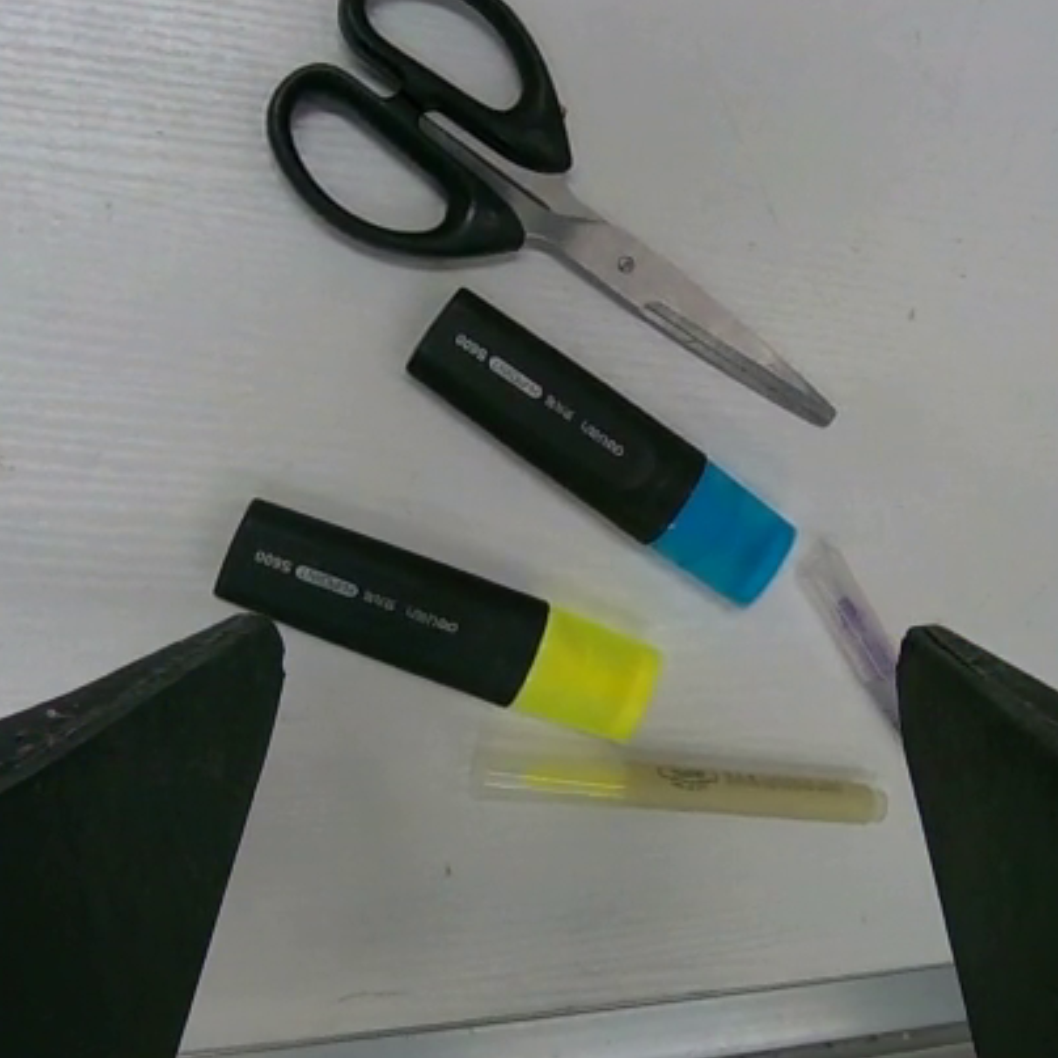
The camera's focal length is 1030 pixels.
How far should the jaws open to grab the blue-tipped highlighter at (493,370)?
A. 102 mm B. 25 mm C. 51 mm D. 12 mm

B

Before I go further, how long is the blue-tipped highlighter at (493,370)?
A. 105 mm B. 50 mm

A

